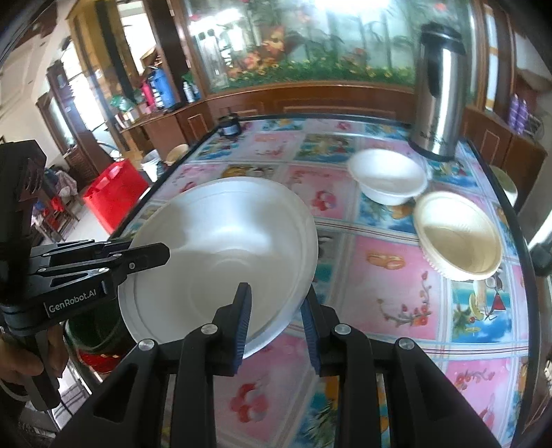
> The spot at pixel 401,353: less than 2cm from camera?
no
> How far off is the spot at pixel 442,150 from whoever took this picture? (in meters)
0.336m
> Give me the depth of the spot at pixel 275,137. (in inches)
20.3in
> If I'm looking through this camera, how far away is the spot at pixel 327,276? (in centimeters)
24.5cm
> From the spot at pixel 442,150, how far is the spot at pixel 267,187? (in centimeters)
42.4cm
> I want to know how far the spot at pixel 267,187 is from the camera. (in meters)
0.162m
